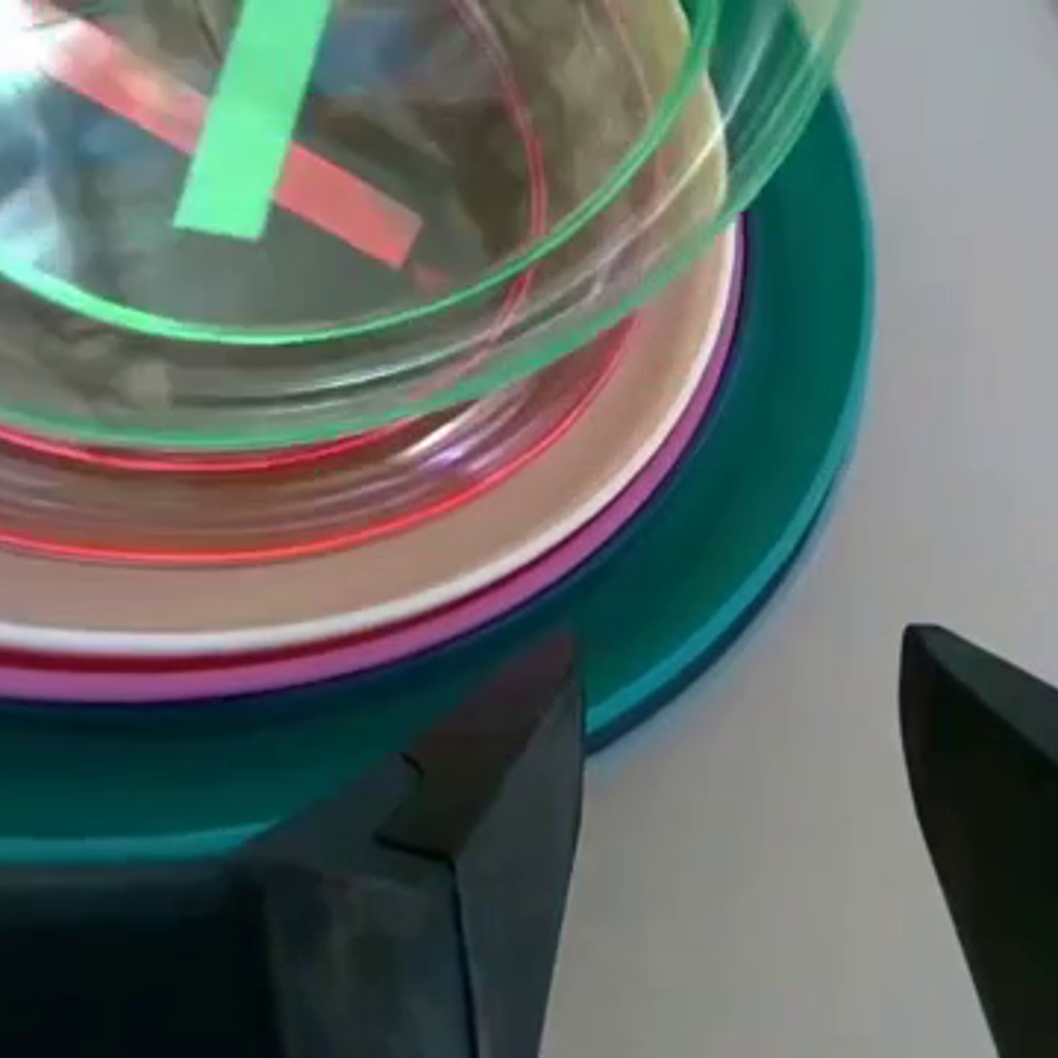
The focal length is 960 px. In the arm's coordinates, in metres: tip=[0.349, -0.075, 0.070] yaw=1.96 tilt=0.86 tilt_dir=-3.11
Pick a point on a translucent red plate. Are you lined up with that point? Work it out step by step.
Translucent red plate: at (145, 504)
Going straight down, the gripper lands at: (547, 796)
Error right in the image ≈ -0.069 m
Error up in the image ≈ 0.027 m
Image right, in the arm's axes = (cos(yaw), sin(yaw)) = (cos(1.96), sin(1.96)) = (-0.379, 0.925)
Image up, in the arm's axes = (-sin(yaw), cos(yaw)) = (-0.925, -0.379)
Move = error right · image right + error up · image up = -0.069 · (-0.379, 0.925) + 0.027 · (-0.925, -0.379) = (0.001, -0.074) m
New position = tip + move = (0.349, -0.075) + (0.001, -0.074) = (0.350, -0.149) m
Distance to move = √(0.001² + (-0.074)²) = 0.074 m
Lined up (within 0.02 m)? 0.074 ≥ 0.02, so no
